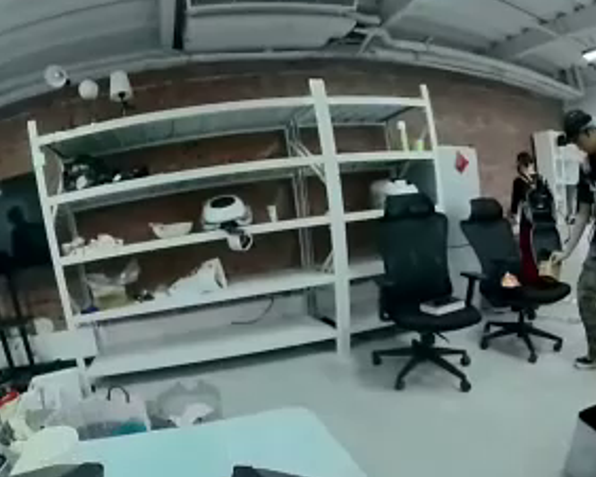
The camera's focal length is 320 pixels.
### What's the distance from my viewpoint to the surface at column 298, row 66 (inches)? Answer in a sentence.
The estimated depth of the surface at column 298, row 66 from the camera is 118.2 inches.

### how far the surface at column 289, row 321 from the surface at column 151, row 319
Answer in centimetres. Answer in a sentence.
Measured in 3D, the distance from the surface at column 289, row 321 to the surface at column 151, row 319 is 118.7 centimetres.

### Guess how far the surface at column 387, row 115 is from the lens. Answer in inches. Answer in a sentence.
The surface at column 387, row 115 has a depth from the camera of 117.6 inches.

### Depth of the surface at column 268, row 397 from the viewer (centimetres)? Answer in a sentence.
The camera sees the surface at column 268, row 397 at a depth of 182.2 centimetres.

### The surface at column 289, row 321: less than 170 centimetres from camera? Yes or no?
No

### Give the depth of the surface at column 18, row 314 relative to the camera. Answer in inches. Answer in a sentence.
From the viewpoint of this photo, the surface at column 18, row 314 is 70.7 inches away.

